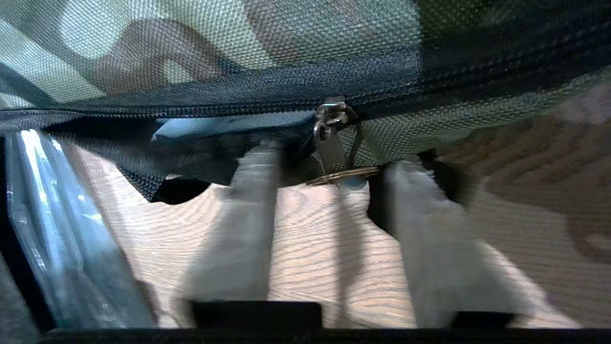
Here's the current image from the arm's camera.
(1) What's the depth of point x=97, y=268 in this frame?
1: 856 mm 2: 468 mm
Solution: 2
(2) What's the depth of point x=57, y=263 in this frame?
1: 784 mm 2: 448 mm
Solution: 2
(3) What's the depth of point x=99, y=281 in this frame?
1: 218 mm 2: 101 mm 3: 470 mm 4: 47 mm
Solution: 3
